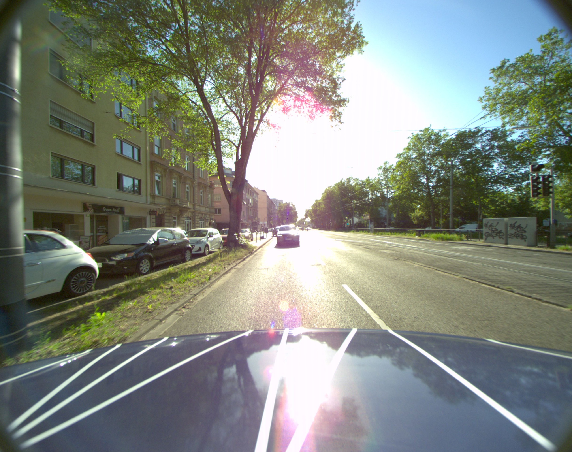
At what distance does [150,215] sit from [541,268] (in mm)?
23084

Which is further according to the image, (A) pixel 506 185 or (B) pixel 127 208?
(A) pixel 506 185

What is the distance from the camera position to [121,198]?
1496 cm

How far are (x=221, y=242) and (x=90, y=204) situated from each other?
8469mm

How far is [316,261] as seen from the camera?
28.3 ft

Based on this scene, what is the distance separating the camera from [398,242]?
15851 millimetres

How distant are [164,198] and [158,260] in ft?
51.8

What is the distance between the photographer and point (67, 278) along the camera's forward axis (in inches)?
166

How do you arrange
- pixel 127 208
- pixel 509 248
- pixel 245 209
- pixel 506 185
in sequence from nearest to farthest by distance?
pixel 509 248
pixel 127 208
pixel 506 185
pixel 245 209

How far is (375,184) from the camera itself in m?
51.6

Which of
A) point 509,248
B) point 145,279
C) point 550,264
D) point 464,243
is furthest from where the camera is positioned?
point 464,243

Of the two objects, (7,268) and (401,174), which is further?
(401,174)

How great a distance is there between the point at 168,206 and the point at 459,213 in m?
64.9

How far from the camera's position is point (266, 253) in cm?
1239

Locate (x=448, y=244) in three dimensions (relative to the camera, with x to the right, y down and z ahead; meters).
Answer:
(11.15, 1.14, 13.88)

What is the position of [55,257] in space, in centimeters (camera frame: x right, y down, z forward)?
(-474, 59, 410)

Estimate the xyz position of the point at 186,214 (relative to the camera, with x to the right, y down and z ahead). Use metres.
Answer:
(-12.00, -1.65, 23.89)

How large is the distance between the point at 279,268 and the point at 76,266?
5.67m

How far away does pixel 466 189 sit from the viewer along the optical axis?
2910cm

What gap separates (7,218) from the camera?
2.30 metres

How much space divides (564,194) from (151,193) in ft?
162

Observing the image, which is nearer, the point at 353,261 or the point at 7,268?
the point at 7,268

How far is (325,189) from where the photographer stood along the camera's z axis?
77.8 metres
